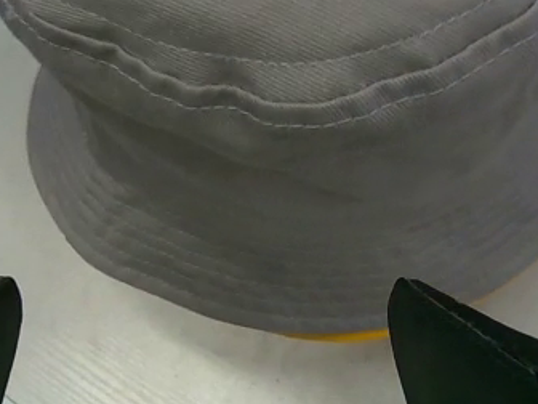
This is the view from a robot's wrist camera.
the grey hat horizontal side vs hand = right
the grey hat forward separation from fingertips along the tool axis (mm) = 9
